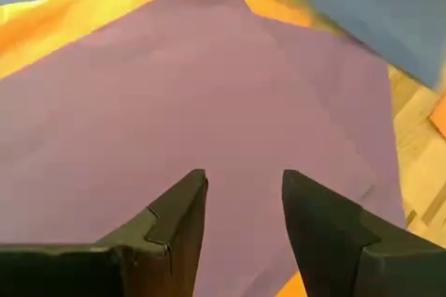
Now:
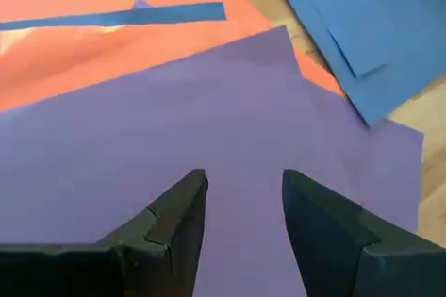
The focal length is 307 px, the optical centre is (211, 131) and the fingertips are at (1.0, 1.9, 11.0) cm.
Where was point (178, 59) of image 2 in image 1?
[117, 20]
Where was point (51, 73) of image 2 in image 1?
out of view
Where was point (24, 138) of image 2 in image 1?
out of view
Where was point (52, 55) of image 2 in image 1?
out of view
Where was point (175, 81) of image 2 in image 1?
[119, 42]
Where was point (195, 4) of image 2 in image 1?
out of view
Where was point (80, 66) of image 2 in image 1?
[14, 47]
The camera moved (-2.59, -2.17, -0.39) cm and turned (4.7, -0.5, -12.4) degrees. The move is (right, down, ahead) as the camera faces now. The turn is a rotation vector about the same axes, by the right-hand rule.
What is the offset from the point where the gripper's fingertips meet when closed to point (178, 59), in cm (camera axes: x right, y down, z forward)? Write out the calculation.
Match in image 1: (117, 20)
Lens distortion: small
Corrected for the turn = (117, 20) rotated by (-4.7, 0.5, 12.4) degrees = (145, 31)
Disparity in x = 145 - 178 = -33 px
Pixels from centre = 145 - 211 = -66 px
Depth = (focal length * move right - pixels from centre * move ahead) / disparity = (307 * (-2.59) - (-66) * (-0.39)) / (-33) = (-795.13 - 25.74) / (-33) = -820.87 / (-33) = 24.9 cm
Right of the camera = (x - centre x) * depth / focal length = (178 - 211) * 24.9 / 307 = -2.7 cm
Down from the camera = (y - centre y) * depth / focal length = (59 - 131) * 24.9 / 307 = -5.8 cm
Offset = (right, down, depth) - fingertips = (-2.7, -5.8, 24.9) - (1.0, 1.9, 11.0) = (-3.7, -7.7, 13.9) cm
Between the fingers? no
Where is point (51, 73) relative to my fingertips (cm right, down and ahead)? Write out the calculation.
Match in image 1: out of view, so can't triangulate
Estimated depth ~ 20.8 cm
Right of the camera ~ -11.0 cm
Down from the camera ~ -4.0 cm
Offset = (right, down, depth) - fingertips = (-11.0, -4.0, 20.8) - (1.0, 1.9, 11.0) = (-12.0, -5.9, 9.8) cm
Between the fingers? no
